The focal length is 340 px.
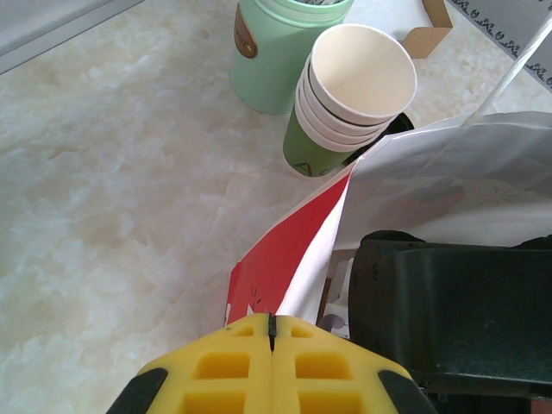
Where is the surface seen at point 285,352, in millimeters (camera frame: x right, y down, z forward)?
(3, 30, 71)

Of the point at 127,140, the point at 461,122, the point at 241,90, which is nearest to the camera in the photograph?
the point at 461,122

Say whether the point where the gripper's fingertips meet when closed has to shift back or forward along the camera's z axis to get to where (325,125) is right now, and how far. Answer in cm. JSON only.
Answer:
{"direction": "forward", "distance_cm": 18.3}

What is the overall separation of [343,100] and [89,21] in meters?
0.326

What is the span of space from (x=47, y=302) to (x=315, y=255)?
0.982 feet

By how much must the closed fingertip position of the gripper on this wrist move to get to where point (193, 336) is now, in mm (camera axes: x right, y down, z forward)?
(-74, 88, 231)

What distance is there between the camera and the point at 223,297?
341 millimetres

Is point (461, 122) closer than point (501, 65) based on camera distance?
Yes

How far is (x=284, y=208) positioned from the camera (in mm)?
382

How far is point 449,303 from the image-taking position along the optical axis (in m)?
0.105

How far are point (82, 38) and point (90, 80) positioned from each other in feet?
0.197

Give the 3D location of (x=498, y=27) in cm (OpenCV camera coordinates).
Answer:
(40.3, -32.3, 59.3)

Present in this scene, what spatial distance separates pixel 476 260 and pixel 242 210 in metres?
0.281

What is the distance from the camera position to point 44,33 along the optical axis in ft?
1.305

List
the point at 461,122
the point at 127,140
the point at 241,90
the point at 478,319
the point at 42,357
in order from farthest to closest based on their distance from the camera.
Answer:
the point at 241,90 > the point at 127,140 > the point at 42,357 > the point at 461,122 > the point at 478,319

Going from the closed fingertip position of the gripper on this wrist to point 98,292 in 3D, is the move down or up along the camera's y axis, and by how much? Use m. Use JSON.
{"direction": "down", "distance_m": 0.045}

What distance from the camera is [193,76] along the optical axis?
0.411 meters

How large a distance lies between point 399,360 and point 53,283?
323 millimetres

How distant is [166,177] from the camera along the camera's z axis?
0.367m

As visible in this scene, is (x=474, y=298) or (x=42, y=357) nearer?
(x=474, y=298)

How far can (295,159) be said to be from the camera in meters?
0.366

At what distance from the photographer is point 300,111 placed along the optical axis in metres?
0.294

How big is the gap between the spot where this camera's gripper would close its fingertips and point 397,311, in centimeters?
4.1

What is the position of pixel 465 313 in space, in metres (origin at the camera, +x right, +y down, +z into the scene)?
(0.060, 0.032, 0.104)

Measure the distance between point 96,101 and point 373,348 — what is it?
386mm

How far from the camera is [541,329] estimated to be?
0.338 ft
